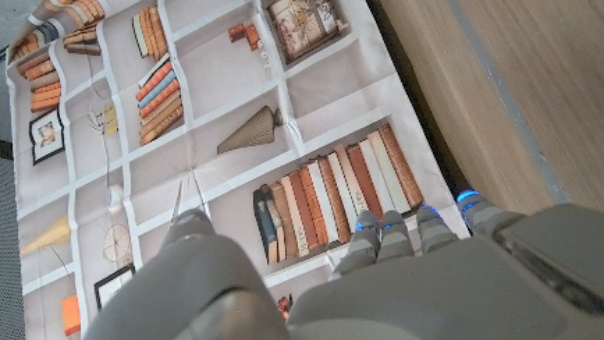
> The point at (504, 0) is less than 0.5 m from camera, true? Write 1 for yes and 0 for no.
1
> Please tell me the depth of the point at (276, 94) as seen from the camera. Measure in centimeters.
It's 58.0 cm away.
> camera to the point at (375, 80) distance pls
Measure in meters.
It's about 0.504 m away.
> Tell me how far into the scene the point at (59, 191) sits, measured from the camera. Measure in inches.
26.7 in.
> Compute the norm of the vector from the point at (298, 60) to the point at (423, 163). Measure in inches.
I'd say 11.4 in.
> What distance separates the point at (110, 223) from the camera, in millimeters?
Depth: 614 mm.
